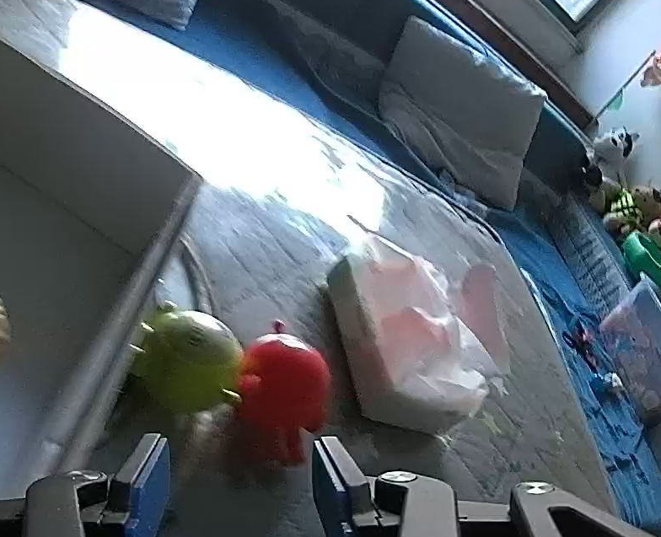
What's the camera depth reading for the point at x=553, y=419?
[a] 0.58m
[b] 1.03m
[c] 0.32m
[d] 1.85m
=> [a]
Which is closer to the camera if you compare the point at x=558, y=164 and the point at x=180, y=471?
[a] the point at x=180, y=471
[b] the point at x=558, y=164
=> [a]
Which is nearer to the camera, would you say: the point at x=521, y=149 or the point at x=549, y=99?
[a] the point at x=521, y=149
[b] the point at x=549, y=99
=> [a]
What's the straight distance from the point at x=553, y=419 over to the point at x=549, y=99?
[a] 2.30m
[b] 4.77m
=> [a]
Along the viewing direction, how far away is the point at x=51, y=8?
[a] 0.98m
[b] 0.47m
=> [b]
